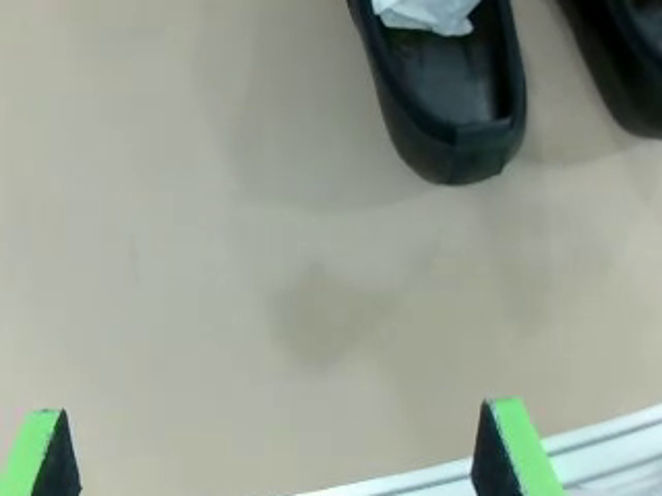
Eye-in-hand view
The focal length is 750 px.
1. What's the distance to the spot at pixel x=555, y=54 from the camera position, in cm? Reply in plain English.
The estimated depth of the spot at pixel x=555, y=54 from the camera is 41.0 cm.
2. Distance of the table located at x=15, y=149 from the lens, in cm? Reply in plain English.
In camera coordinates, the table located at x=15, y=149 has a depth of 41.7 cm.
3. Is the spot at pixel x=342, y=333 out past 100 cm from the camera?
No
